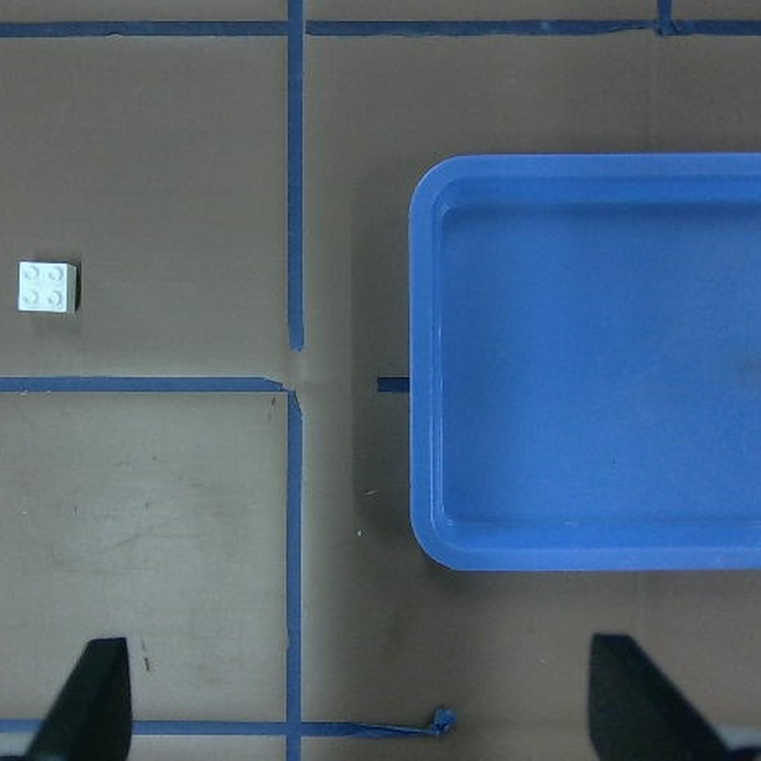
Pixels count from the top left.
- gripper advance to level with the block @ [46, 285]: 35.4 cm
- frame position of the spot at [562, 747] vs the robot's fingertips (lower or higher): lower
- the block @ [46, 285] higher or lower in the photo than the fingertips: higher
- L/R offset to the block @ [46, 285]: 18.8 cm left
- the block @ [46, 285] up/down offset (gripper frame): 7.7 cm up
